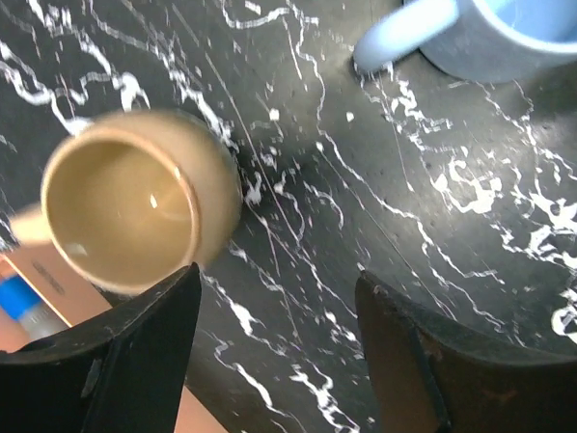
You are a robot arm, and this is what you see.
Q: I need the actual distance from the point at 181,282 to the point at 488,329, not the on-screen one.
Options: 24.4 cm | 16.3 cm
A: 24.4 cm
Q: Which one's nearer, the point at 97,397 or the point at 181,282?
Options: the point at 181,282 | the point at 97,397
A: the point at 97,397
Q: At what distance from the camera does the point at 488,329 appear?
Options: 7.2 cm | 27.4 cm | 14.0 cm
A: 27.4 cm
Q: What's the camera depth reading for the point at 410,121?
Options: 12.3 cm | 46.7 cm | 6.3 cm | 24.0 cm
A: 24.0 cm
